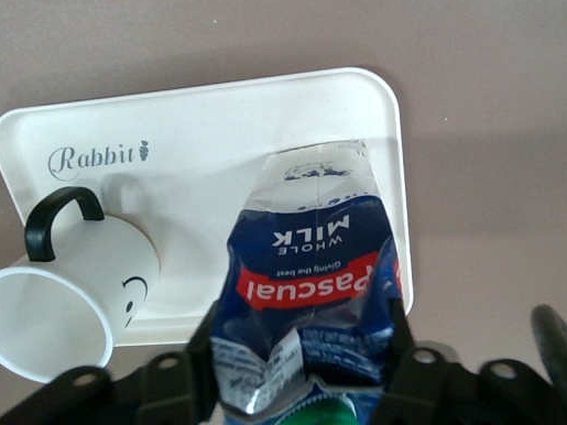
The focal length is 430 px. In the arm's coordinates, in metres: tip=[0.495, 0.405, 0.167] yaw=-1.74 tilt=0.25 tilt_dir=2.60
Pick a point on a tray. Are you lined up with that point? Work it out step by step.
Tray: at (170, 160)
Spot straight below the gripper: (338, 166)
Offset right in the picture ≈ -0.128 m
Offset up in the picture ≈ 0.005 m
Picture right, in the arm's axes = (cos(yaw), sin(yaw)) = (cos(-1.74), sin(-1.74)) = (-0.168, -0.986)
Picture up, in the arm's axes = (-sin(yaw), cos(yaw)) = (0.986, -0.168)
Move = offset right × picture right + offset up × picture up = -0.128 × (-0.168, -0.986) + 0.005 × (0.986, -0.168) = (0.026, 0.125) m
Goal = tip + move = (0.495, 0.405) + (0.026, 0.125) = (0.521, 0.530) m
Length of the move = √(0.026² + 0.125²) = 0.128 m
Lined up (within 0.02 m)? 0.128 ≥ 0.02, so no
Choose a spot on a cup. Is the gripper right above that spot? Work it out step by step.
Cup: at (57, 308)
Spot straight below the gripper: (338, 166)
Offset right in the picture ≈ -0.207 m
Offset up in the picture ≈ -0.097 m
Picture right, in the arm's axes = (cos(yaw), sin(yaw)) = (cos(-1.74), sin(-1.74)) = (-0.168, -0.986)
Picture up, in the arm's axes = (-sin(yaw), cos(yaw)) = (0.986, -0.168)
Move = offset right × picture right + offset up × picture up = -0.207 × (-0.168, -0.986) + (-0.097) × (0.986, -0.168) = (-0.061, 0.220) m
Goal = tip + move = (0.495, 0.405) + (-0.061, 0.220) = (0.434, 0.625) m
Length of the move = √((-0.061)² + 0.220²) = 0.228 m
Lined up (within 0.02 m)? 0.228 ≥ 0.02, so no
